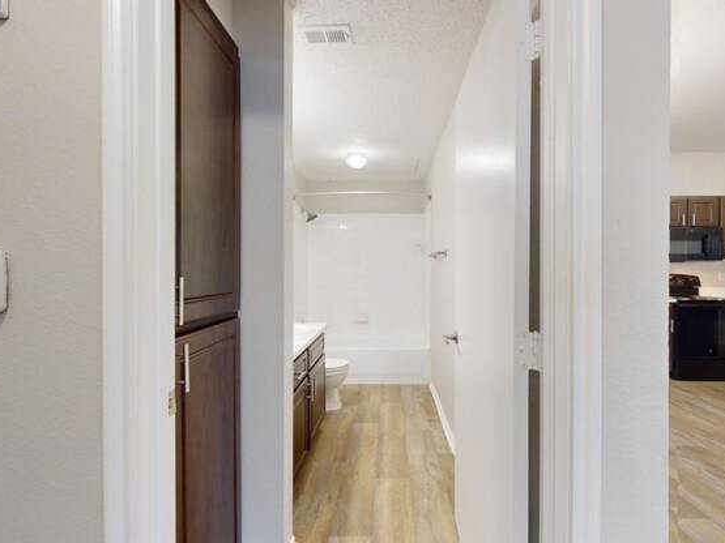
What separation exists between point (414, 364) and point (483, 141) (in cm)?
365

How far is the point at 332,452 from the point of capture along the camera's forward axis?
294 centimetres

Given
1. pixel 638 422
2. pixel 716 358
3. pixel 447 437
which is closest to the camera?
pixel 638 422

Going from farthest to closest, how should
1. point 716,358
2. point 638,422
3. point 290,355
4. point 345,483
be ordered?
point 716,358, point 345,483, point 290,355, point 638,422

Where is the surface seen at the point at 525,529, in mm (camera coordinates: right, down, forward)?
(402, 634, 1033)

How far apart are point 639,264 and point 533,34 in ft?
1.96

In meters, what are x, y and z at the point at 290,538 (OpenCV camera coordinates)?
(-0.30, 1.12, 1.82)

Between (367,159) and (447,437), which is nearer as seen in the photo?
(447,437)

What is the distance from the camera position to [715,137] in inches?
171

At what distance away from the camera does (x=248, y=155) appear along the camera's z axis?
1663mm

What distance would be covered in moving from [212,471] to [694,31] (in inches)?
127

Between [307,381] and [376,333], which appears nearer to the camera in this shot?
[307,381]

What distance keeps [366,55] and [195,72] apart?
133 centimetres

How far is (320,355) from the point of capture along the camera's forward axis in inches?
130

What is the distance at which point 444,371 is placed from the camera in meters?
3.46

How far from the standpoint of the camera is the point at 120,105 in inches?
31.9

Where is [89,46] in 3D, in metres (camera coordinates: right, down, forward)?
(-0.50, -0.42, 0.82)

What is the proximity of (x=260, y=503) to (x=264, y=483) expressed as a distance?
78 millimetres

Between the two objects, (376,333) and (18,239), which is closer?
(18,239)

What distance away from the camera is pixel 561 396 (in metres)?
0.82

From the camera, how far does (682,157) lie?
4957mm

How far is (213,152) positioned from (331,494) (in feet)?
6.30

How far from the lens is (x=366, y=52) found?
91.0 inches
